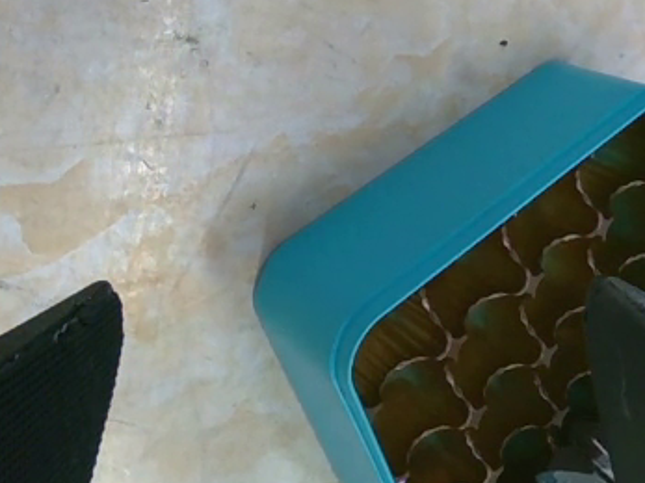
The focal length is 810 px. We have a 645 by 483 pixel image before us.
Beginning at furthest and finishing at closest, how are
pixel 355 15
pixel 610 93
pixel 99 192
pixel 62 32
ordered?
pixel 610 93
pixel 355 15
pixel 99 192
pixel 62 32

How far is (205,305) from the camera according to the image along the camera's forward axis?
29.9cm

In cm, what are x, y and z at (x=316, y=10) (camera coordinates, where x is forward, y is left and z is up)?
(27.7, 0.2, 8.1)

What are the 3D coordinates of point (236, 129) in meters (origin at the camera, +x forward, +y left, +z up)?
(0.277, 0.029, 0.039)

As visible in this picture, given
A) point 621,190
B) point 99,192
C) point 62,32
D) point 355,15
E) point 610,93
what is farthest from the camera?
point 621,190

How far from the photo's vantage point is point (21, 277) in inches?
10.05

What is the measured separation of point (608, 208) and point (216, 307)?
0.552 feet

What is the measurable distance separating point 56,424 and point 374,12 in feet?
0.697

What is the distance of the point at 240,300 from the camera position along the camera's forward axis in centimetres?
30.7

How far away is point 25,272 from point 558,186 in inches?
7.73

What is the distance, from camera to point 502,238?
30.5 cm

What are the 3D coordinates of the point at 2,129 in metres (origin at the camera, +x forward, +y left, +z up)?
(0.235, 0.093, 0.033)

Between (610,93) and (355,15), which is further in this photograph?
(610,93)

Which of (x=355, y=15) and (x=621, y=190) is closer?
(x=355, y=15)

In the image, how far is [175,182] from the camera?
0.893 feet

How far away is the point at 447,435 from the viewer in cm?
34.3

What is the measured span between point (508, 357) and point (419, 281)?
0.093 metres

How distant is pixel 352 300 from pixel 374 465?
6.7 cm

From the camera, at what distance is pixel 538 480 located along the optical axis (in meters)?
0.385

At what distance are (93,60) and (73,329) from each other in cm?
13.9

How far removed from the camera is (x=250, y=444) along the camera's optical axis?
0.338m

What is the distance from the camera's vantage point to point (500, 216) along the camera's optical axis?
0.914ft
